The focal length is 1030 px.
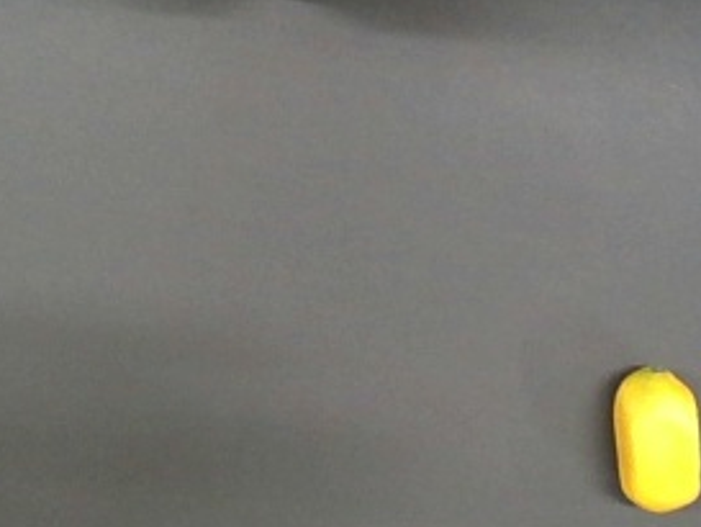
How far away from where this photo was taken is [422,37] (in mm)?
562

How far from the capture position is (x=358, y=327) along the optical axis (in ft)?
1.954

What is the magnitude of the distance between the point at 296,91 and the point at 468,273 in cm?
14.3

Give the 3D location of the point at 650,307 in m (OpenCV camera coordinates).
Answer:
(0.173, 0.025, 0.582)

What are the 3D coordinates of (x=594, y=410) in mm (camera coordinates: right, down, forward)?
(143, 86, 597)

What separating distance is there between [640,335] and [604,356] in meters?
0.024

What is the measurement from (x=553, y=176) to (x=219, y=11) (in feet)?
0.687

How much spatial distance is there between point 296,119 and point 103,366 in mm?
185

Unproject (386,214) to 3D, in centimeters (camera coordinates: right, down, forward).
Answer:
(2.1, -2.8, 58.3)

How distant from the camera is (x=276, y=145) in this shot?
1.900ft

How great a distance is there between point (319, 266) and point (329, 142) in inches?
2.81

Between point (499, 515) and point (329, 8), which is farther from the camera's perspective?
point (499, 515)

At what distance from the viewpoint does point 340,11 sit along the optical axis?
1.844ft

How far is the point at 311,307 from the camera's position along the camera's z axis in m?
0.596

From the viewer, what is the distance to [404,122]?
0.572m

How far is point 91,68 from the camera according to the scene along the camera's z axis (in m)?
0.576

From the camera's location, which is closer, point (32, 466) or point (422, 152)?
point (422, 152)

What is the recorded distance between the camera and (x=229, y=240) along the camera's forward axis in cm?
59.1

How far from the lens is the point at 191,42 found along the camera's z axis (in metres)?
0.570

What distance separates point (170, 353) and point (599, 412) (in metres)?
0.254
